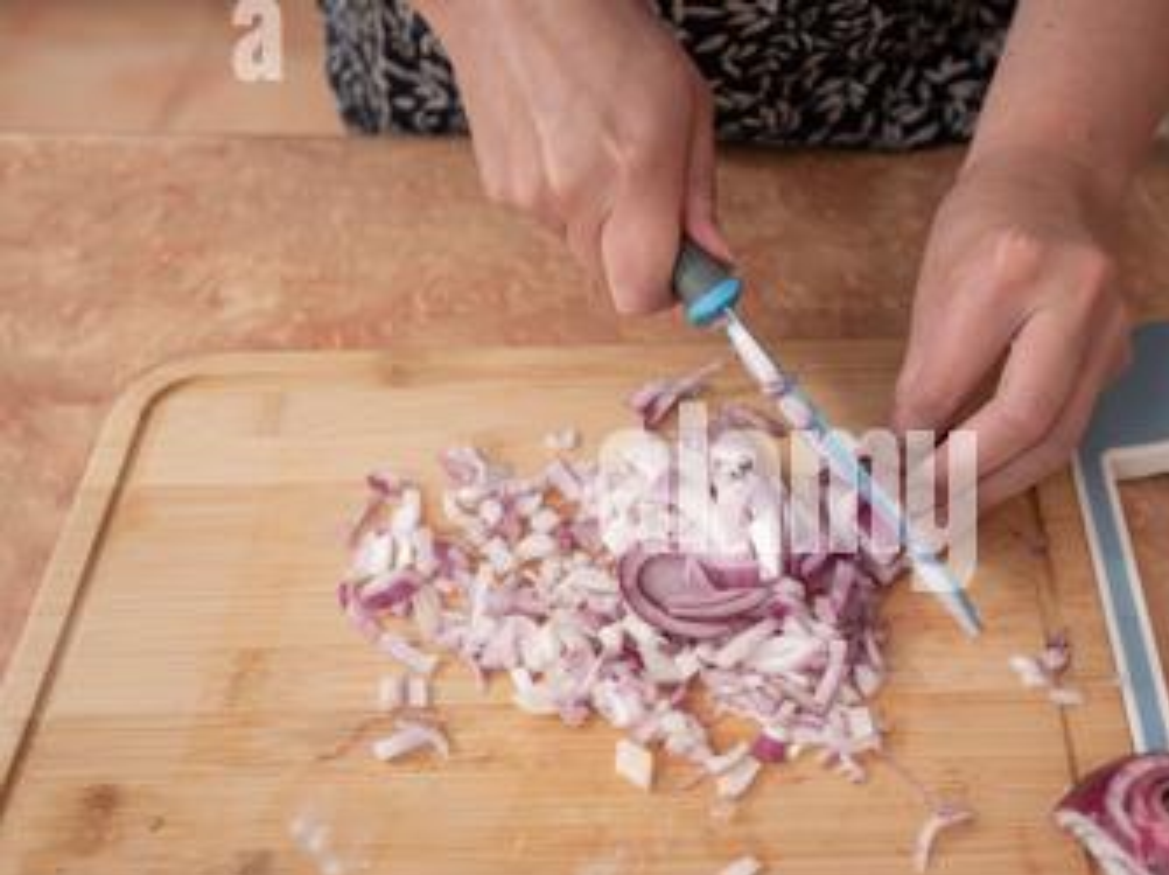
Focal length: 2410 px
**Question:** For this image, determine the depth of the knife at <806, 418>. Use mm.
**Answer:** About 773 millimetres.

